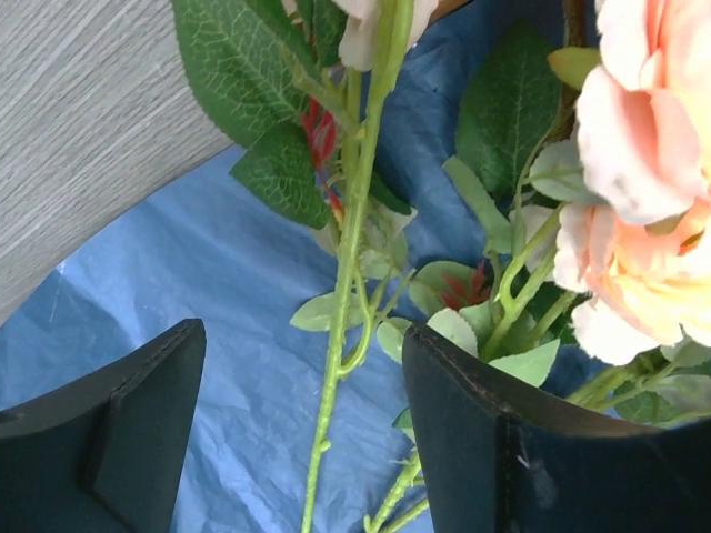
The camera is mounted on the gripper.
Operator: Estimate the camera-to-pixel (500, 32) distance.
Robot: About 16.0 cm.
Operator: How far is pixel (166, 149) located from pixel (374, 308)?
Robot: About 11.2 cm.
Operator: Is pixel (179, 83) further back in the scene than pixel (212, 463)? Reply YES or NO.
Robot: NO.
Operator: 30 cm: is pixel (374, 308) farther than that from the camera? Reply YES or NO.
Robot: NO.
